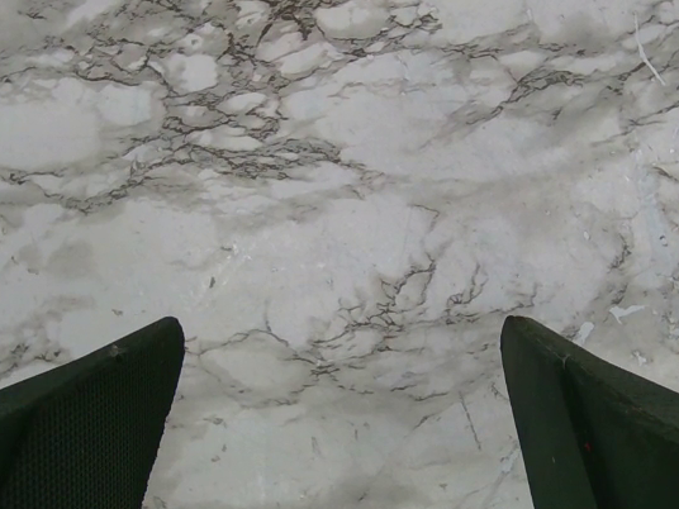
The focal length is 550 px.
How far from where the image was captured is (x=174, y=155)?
1.015ft

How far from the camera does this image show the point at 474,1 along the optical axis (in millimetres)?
297

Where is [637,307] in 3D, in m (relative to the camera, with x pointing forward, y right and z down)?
(0.279, 0.157, 0.028)

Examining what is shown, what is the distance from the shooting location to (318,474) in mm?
291

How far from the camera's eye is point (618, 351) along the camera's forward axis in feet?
0.915

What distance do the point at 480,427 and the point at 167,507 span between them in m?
0.173

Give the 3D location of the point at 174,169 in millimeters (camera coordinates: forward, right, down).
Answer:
(309, -91, -47)

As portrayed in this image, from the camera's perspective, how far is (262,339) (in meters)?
0.298

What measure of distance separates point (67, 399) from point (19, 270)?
0.848ft

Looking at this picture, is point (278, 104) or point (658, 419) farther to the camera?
point (278, 104)

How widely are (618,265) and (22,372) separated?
1.082 ft

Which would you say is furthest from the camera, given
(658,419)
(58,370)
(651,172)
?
(651,172)

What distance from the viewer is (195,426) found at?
11.78 inches

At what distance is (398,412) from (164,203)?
17.1 centimetres

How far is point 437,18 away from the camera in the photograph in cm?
29.8

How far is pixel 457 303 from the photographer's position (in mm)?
289

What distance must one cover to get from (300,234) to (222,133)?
0.235 ft

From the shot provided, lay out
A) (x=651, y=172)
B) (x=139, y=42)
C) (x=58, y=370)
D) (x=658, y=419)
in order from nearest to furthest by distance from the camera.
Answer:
(x=658, y=419) → (x=58, y=370) → (x=651, y=172) → (x=139, y=42)

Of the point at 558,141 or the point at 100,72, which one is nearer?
the point at 558,141

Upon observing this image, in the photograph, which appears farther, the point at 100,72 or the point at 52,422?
the point at 100,72

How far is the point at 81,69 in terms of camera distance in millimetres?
318

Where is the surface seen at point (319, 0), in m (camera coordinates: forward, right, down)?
(0.306, -0.011, -0.141)

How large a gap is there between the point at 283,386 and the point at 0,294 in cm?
16.7
